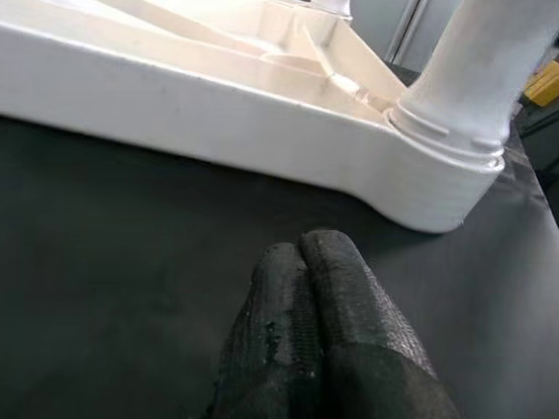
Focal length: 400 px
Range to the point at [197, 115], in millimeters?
185
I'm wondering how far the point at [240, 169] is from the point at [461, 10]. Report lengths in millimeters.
121
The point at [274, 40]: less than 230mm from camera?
Nope.
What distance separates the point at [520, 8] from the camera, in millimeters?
163
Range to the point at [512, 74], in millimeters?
178
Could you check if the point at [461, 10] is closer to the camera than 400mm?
Yep.
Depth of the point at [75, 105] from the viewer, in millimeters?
180
